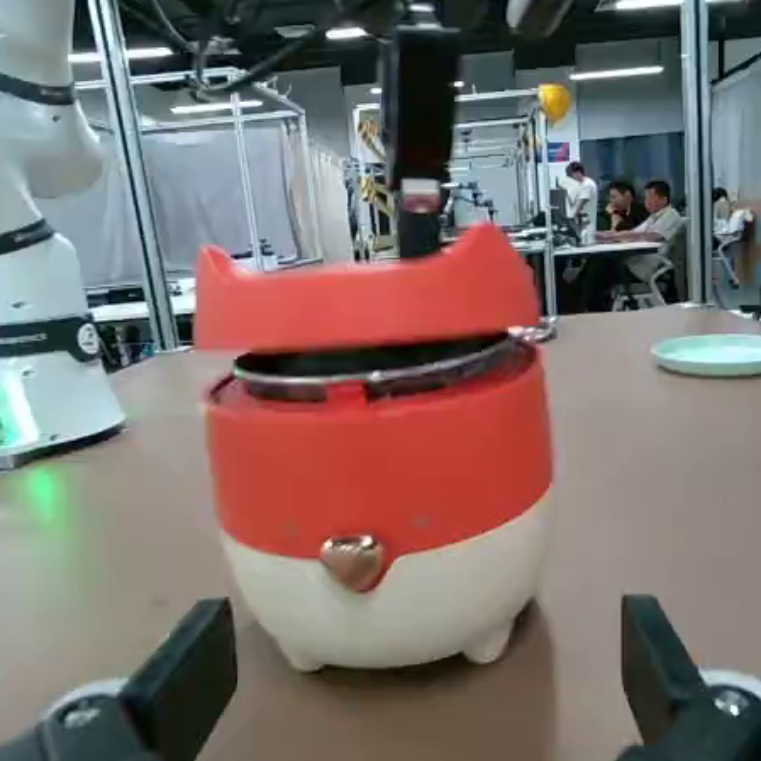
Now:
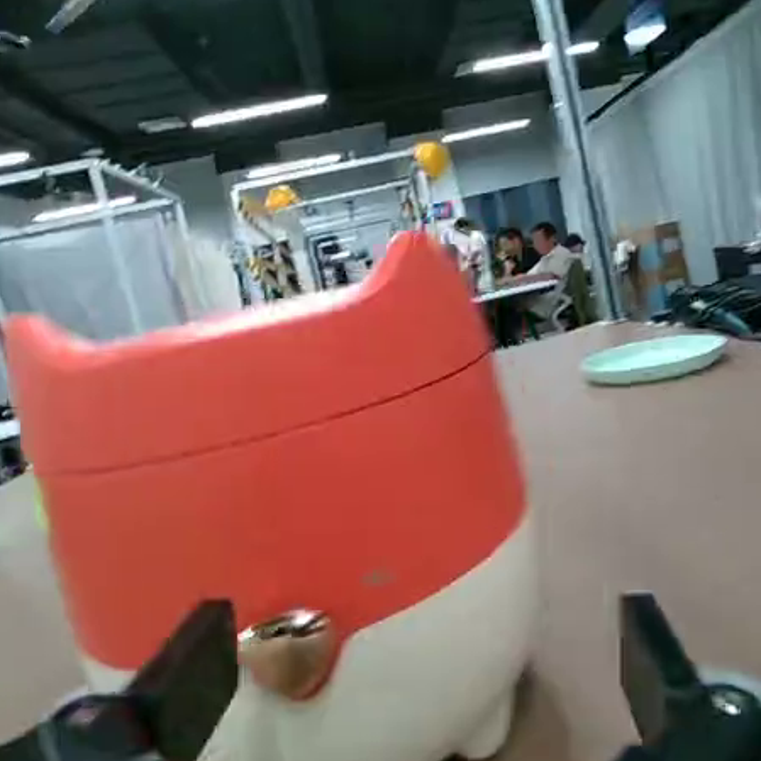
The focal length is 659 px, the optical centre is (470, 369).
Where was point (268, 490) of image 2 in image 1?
[357, 450]
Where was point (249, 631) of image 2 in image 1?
[329, 542]
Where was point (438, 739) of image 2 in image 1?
[449, 641]
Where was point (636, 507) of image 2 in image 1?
[659, 495]
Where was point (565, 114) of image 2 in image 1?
[690, 87]
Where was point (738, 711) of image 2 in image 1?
on the gripper
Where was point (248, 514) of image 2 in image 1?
[341, 464]
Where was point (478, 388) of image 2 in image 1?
[521, 395]
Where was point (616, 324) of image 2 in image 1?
[700, 308]
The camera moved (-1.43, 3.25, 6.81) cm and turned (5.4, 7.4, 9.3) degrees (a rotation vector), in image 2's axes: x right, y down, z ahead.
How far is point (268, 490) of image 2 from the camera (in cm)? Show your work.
Match in image 1: (357, 450)
Lens distortion: small
Without the rotation = (357, 450) rotated by (-5.4, -7.4, -9.3) degrees = (285, 543)
Disparity in y = 543 - 490 = 53 px
Pixels from centre = 543 - 369 = 174 px
Depth = (focal length · move down - pixels from centre · move ahead) / disparity = (659 · 3.25 - 174 · 6.81) / 53 = (2141.75 - 1184.94) / 53 = 956.81 / 53 = 18.1 cm
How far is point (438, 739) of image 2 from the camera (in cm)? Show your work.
Match in image 1: (449, 641)
Lens distortion: small
Without the rotation = (449, 641) rotated by (-5.4, -7.4, -9.3) degrees = (413, 726)
Disparity in x = 413 - 438 = -25 px
Pixels from centre = 413 - 470 = -57 px
Depth = (focal length · move right - pixels from centre · move ahead) / disparity = (659 · (-1.43) - (-57) · 6.81) / (-25) = (-942.37 - (-388.17)) / (-25) = -554.2 / (-25) = 22.2 cm
